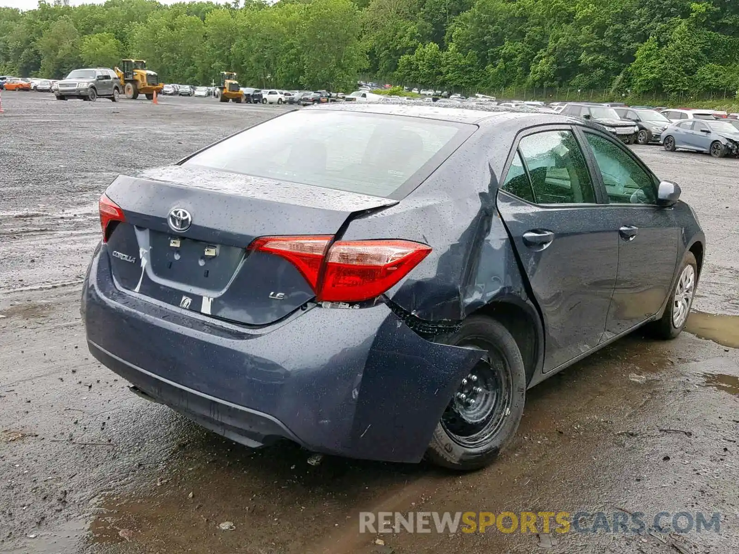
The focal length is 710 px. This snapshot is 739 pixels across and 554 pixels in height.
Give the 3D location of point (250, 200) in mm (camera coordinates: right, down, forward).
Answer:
(-473, -303, 2797)

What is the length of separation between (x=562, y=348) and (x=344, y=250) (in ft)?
5.53

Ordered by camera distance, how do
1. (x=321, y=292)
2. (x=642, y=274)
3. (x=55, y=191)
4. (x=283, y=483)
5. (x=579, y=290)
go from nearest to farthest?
(x=321, y=292), (x=283, y=483), (x=579, y=290), (x=642, y=274), (x=55, y=191)

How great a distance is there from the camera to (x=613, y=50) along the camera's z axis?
259 feet

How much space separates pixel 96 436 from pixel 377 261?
1809 millimetres

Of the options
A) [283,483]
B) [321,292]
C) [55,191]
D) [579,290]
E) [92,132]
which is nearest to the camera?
[321,292]

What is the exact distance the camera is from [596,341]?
4.16 metres

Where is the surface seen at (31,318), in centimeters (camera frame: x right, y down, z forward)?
(-247, 30, 516)

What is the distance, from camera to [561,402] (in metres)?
4.19

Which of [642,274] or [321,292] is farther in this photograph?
[642,274]

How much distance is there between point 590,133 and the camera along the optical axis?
429 centimetres

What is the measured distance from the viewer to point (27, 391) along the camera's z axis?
392cm

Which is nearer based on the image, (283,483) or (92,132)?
(283,483)

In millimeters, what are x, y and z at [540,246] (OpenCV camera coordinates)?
(829, -149, 3428)

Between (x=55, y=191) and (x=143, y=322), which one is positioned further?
(x=55, y=191)

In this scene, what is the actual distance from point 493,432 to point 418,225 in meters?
1.15

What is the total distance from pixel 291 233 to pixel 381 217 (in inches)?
14.3

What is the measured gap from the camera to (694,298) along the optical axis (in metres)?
6.53

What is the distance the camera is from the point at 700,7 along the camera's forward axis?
6875cm

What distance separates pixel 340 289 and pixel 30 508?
1.56 metres

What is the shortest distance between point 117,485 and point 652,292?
138 inches

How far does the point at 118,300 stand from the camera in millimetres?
3088

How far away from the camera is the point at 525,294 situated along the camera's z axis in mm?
3338
